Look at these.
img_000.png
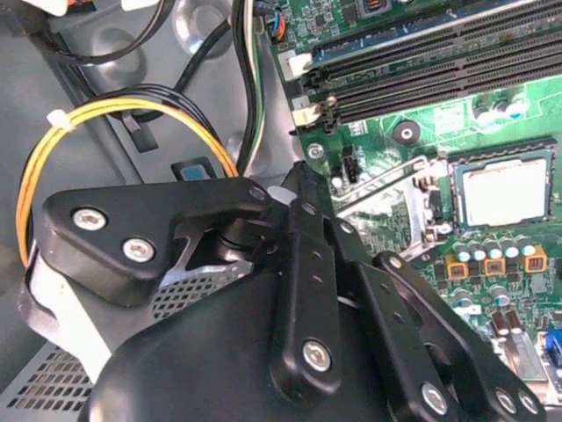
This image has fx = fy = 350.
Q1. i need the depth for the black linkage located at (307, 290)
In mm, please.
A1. 81 mm

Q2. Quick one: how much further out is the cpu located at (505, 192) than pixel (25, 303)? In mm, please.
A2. 76 mm

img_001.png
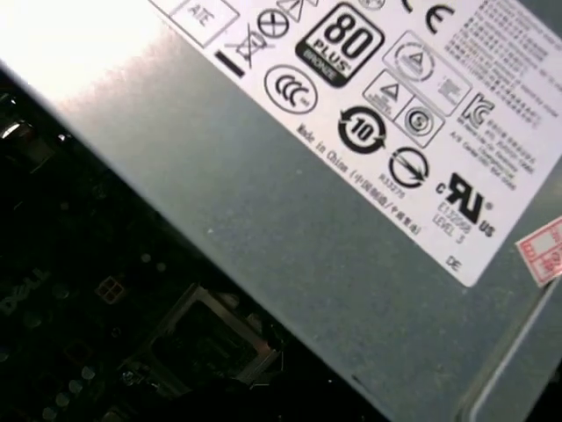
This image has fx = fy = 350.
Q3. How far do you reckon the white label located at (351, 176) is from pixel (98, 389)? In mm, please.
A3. 172 mm

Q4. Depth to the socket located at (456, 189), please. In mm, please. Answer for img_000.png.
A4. 166 mm

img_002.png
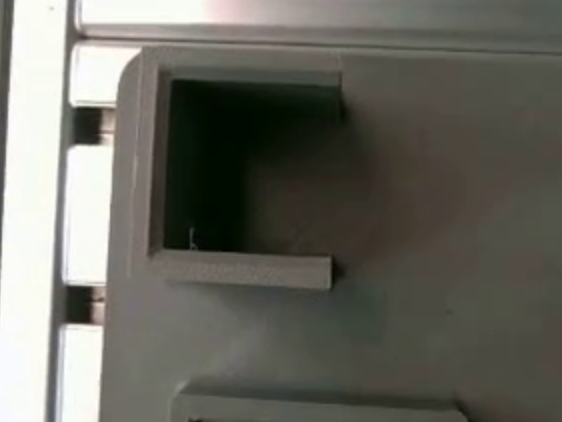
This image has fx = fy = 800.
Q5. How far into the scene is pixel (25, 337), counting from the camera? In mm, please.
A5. 178 mm

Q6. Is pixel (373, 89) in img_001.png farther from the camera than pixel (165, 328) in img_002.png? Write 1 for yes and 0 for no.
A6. 0

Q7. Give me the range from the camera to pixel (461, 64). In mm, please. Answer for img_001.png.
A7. 52 mm

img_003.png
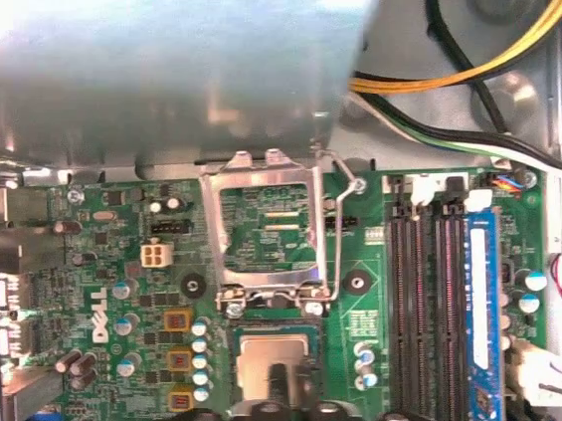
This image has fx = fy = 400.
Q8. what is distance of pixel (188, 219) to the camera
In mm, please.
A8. 182 mm

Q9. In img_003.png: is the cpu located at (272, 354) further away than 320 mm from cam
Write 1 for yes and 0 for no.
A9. 0

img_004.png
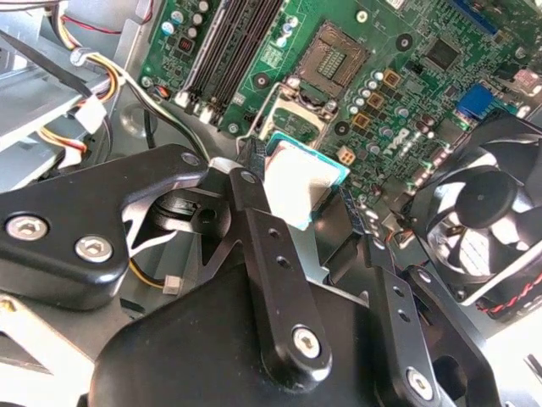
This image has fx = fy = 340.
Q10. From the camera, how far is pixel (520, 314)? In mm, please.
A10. 166 mm

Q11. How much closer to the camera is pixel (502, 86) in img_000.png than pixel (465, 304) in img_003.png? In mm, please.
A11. 29 mm

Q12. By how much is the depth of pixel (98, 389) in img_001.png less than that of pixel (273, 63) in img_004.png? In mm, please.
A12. 83 mm

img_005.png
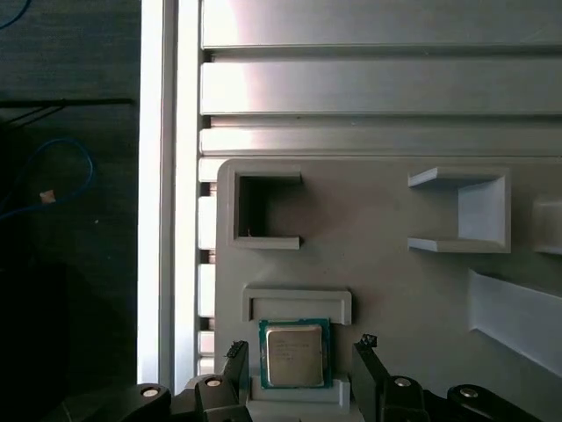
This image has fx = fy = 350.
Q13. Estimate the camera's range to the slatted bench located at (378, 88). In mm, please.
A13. 203 mm

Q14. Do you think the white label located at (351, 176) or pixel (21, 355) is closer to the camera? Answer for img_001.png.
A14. The white label located at (351, 176)

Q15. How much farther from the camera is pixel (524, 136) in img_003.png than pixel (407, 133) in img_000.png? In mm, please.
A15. 27 mm

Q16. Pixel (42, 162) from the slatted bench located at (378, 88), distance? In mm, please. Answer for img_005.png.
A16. 1233 mm

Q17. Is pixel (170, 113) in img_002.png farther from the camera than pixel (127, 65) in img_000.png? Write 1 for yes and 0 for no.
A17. 0

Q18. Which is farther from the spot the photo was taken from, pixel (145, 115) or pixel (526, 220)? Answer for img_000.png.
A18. Pixel (145, 115)

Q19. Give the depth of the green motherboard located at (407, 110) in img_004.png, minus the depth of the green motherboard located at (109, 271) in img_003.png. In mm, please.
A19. 74 mm

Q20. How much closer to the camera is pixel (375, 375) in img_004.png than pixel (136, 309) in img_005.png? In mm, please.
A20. 1004 mm

